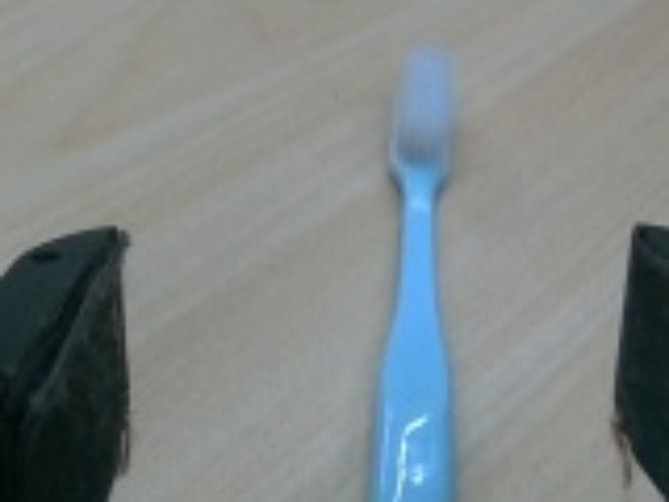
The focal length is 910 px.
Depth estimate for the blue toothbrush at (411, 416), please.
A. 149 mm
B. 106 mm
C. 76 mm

A. 149 mm

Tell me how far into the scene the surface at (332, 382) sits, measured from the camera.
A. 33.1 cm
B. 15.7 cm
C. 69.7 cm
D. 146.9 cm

B. 15.7 cm

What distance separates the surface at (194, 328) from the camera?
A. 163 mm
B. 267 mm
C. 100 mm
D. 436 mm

A. 163 mm

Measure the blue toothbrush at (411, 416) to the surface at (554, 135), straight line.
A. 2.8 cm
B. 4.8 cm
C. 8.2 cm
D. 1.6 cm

C. 8.2 cm

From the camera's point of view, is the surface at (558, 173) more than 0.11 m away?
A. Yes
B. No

A. Yes

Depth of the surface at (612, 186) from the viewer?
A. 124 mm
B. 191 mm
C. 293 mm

B. 191 mm

